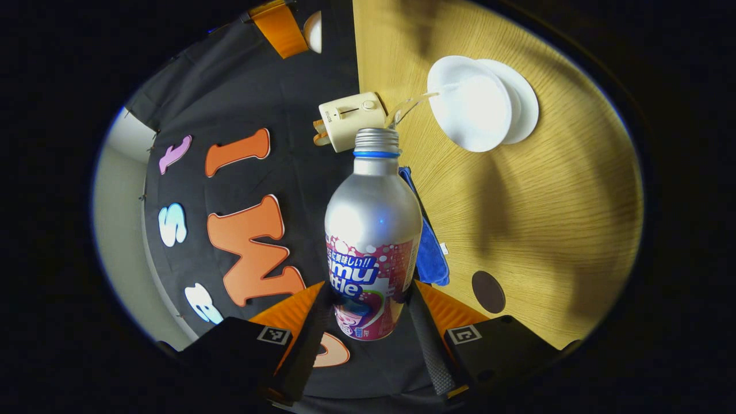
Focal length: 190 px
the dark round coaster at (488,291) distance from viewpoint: 22.7 centimetres
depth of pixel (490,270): 21.4 centimetres
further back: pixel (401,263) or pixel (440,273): pixel (440,273)
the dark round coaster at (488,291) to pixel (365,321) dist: 24.3 centimetres
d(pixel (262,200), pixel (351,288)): 51.2 centimetres
